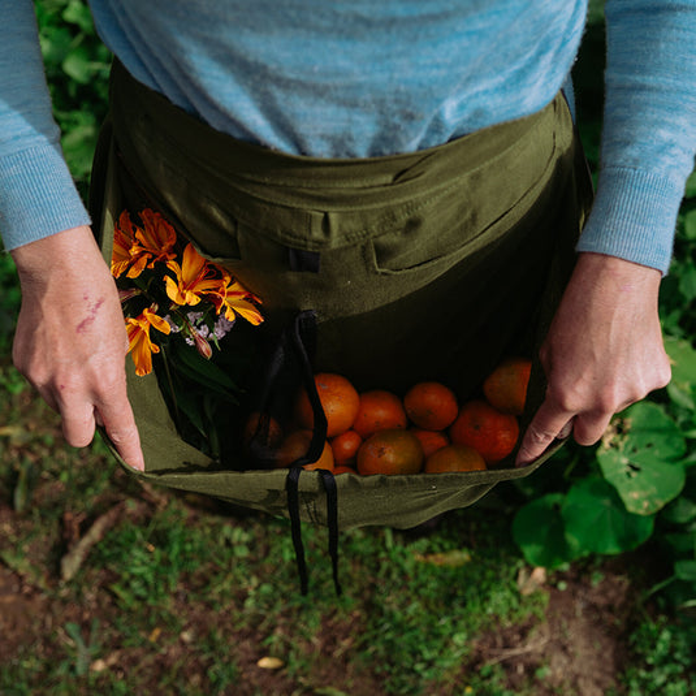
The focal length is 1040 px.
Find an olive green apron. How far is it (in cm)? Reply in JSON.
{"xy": [357, 276], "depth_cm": 81.3}
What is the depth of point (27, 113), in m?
0.716
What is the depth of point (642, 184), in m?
0.722
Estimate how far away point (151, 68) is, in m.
0.698
